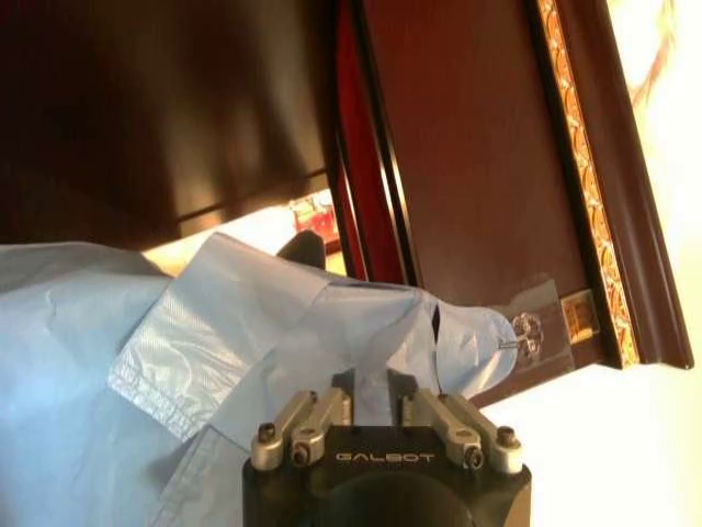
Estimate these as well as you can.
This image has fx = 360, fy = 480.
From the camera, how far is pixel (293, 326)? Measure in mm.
225
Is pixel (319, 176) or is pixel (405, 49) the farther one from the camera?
pixel (319, 176)
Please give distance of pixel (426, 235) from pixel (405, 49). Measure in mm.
107
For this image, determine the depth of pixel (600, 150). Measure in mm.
257
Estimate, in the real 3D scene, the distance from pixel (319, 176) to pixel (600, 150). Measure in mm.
1178
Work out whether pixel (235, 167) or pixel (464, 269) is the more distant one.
pixel (235, 167)
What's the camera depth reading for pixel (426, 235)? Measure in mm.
260
